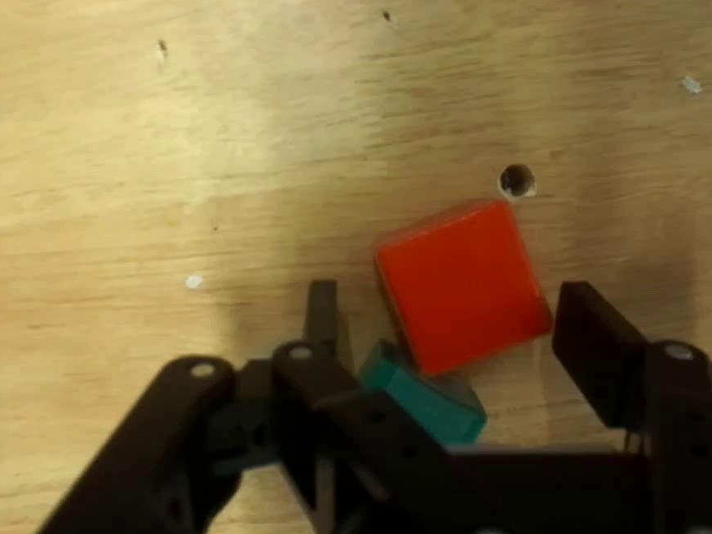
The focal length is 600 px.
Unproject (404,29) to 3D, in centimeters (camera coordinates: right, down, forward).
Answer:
(1.4, -6.9, 17.3)

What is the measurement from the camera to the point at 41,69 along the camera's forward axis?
0.579 ft

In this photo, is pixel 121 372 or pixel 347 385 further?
pixel 121 372

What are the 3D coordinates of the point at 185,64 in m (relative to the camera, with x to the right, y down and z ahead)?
(-0.050, -0.060, 0.175)

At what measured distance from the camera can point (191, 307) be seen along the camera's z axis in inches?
7.28

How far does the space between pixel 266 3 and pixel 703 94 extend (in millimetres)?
129

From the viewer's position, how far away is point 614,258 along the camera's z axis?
0.592 ft

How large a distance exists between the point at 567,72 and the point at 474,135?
3.2 centimetres

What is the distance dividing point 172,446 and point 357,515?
0.100 feet

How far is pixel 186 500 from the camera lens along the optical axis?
0.308 feet

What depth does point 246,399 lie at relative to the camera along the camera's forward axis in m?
0.113

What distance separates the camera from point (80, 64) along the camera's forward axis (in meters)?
0.176

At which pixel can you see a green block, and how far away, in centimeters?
(432, 408), 16.1 centimeters

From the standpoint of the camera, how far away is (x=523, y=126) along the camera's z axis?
17.6 centimetres

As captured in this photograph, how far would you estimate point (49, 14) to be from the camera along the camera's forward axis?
174mm

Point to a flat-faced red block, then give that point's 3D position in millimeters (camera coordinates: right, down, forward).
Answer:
(465, 282), at (27, 4, 146)

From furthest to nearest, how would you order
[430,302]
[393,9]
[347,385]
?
[393,9] > [430,302] > [347,385]

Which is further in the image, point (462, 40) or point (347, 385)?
point (462, 40)

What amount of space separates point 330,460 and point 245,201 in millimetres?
100
